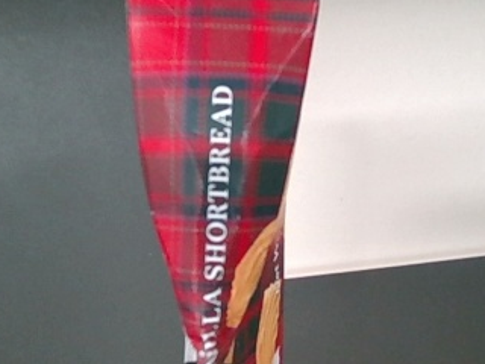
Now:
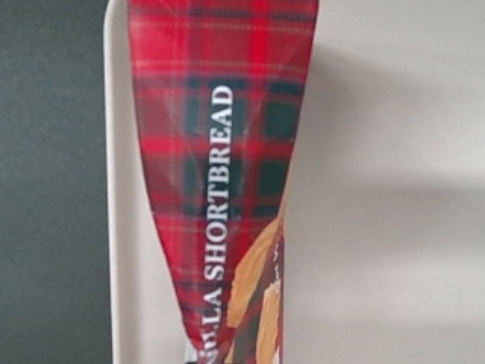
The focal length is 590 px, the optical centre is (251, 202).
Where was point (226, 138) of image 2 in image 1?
moved
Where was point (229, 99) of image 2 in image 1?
moved
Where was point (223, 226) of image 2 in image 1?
moved
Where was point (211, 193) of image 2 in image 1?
moved
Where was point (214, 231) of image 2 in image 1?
moved
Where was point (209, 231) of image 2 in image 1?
moved
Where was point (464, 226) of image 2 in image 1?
[347, 82]
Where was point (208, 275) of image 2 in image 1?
moved
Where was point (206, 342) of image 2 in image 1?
moved
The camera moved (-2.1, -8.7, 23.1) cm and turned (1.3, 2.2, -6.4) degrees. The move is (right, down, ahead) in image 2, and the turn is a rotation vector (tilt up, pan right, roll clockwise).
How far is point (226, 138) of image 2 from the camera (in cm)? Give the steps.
Match in image 1: it moved, so can't triangulate
Depth ≈ 12.6 cm
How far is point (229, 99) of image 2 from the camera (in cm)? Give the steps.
Match in image 1: it moved, so can't triangulate
Depth ≈ 12.6 cm
